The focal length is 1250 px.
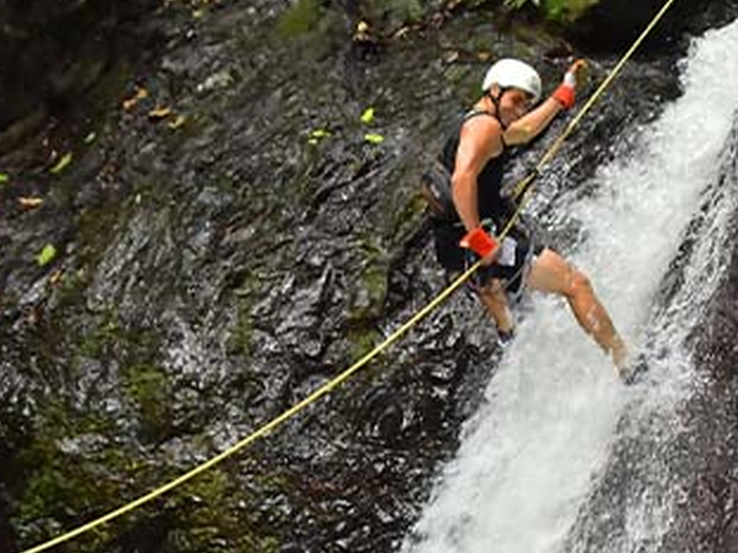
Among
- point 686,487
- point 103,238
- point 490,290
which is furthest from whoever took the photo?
point 103,238

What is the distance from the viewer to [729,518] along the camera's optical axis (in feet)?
17.8

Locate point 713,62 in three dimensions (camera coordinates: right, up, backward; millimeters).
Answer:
(2491, 1541, -9028)

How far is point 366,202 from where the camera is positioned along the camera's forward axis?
8.19 meters

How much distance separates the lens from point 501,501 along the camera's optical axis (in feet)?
22.2

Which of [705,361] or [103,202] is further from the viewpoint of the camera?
[103,202]

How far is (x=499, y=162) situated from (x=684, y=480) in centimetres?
192

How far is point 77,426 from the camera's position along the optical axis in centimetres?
775

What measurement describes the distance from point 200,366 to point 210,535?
1.07m

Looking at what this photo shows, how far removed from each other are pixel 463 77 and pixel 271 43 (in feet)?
4.98

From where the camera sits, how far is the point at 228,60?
9518mm

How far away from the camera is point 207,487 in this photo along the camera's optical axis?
24.1ft

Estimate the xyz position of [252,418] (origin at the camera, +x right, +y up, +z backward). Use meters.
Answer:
(-0.68, -0.85, -7.47)

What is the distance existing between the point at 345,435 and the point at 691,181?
2.70 m

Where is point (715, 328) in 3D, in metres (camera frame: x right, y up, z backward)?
(1.77, -0.27, -6.29)

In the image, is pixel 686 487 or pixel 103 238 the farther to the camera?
pixel 103 238

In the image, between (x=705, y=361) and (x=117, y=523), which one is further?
(x=117, y=523)

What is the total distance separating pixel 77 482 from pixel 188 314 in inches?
48.6

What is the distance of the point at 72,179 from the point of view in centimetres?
917

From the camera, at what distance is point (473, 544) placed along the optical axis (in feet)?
22.1

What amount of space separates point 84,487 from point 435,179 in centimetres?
289

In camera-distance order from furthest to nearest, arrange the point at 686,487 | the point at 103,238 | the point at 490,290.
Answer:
the point at 103,238 → the point at 490,290 → the point at 686,487

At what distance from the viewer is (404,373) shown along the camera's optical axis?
7397 mm
